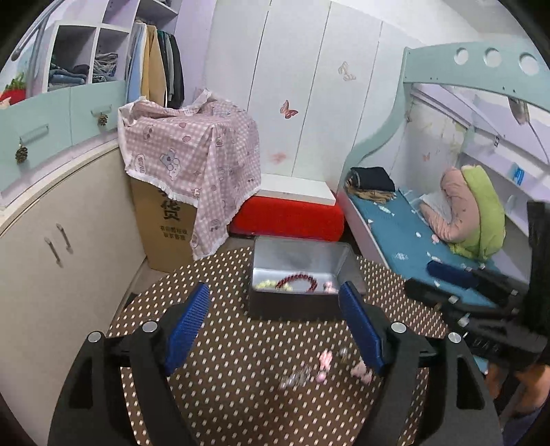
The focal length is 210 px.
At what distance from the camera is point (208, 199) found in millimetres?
775

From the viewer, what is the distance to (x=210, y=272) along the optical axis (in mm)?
319

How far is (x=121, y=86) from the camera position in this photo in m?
0.638

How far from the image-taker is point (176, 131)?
0.691m

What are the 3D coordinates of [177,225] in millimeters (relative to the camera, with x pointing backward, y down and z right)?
(-963, -23, -477)

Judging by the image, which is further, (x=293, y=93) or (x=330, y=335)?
(x=293, y=93)

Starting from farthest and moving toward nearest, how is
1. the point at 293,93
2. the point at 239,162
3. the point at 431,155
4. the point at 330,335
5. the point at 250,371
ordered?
the point at 431,155, the point at 293,93, the point at 239,162, the point at 330,335, the point at 250,371

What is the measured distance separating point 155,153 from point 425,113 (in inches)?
74.42

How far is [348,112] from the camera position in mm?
1307

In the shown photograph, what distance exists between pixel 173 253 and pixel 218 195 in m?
0.499

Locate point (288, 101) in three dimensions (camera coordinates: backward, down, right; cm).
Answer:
(-127.9, -89.0, 8.8)

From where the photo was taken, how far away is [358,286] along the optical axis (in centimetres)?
24.9

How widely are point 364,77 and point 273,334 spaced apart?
1641 millimetres

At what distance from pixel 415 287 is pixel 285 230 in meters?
1.313

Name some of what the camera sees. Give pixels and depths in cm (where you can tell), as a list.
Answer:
- metal tin [264,302]: 23.6 cm
- cloth-covered cardboard box [192,164]: 73.4 cm
- yellow-green bead bracelet [266,284]
- red ottoman [288,216]: 138.7 cm
- round brown dotted table [223,394]: 17.3 cm
- red bead bracelet [296,278]

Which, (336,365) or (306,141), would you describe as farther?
(306,141)

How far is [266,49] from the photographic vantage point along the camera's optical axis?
3.445 ft

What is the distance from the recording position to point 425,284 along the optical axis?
0.137 m
